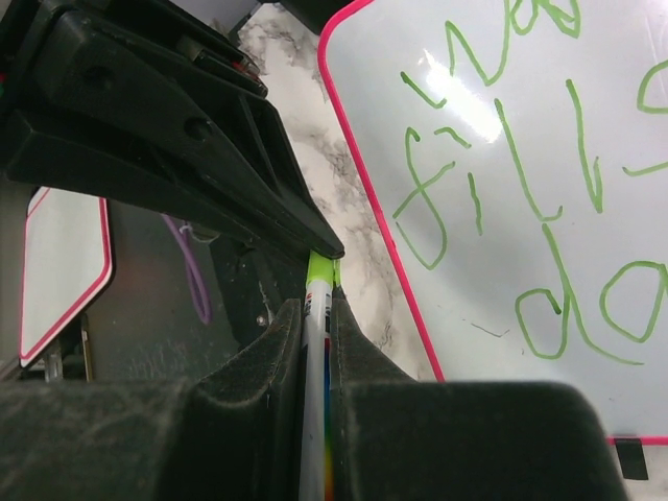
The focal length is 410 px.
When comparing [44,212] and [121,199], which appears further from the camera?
[44,212]

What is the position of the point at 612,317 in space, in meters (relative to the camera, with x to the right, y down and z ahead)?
(0.153, 0.036, 0.225)

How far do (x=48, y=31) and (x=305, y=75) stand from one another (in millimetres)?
419

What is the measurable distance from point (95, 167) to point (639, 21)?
232 millimetres

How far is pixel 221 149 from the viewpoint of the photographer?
0.476 ft

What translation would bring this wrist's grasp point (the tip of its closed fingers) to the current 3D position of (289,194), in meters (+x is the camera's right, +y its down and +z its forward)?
(-0.015, -0.045, 0.031)

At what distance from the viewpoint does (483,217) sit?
0.784ft

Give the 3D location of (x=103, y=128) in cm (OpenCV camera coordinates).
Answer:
(-7.8, -4.2, 13.6)

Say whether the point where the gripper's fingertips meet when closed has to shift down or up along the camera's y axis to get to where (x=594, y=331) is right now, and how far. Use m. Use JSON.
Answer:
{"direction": "down", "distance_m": 0.025}

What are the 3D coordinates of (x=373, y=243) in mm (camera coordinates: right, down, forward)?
(35, -9, 398)

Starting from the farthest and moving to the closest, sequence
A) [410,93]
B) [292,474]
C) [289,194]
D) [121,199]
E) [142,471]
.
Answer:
1. [410,93]
2. [289,194]
3. [121,199]
4. [292,474]
5. [142,471]

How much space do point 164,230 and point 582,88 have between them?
0.54 meters

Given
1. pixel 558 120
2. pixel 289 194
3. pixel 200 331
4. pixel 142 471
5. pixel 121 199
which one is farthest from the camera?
pixel 200 331

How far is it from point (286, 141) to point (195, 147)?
2.39 inches

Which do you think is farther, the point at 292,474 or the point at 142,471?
the point at 292,474

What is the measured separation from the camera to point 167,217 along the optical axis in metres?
0.59

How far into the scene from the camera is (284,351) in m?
0.10

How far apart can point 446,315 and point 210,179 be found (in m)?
0.18

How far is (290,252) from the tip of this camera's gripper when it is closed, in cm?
3.9

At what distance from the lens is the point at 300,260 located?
182 mm

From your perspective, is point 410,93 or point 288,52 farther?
point 288,52

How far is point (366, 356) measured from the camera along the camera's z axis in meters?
0.09

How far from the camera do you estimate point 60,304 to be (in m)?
0.68

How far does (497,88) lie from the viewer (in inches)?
8.45

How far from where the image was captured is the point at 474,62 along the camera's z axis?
0.21 meters

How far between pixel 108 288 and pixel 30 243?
0.31 m

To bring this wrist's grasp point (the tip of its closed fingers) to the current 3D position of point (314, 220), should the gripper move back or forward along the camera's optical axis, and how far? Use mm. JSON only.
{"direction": "forward", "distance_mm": 33}
